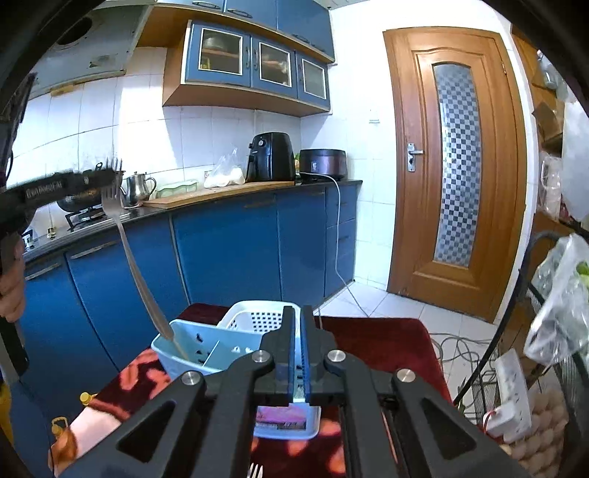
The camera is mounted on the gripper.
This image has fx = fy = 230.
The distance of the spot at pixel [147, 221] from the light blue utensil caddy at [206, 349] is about 0.5 metres.
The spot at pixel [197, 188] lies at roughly 1.1 metres from the camera.
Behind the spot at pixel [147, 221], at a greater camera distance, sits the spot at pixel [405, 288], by 0.9 metres.
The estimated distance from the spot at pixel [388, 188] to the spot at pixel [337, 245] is 0.5 metres.
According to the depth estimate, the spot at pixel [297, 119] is 1.6 metres from the camera.
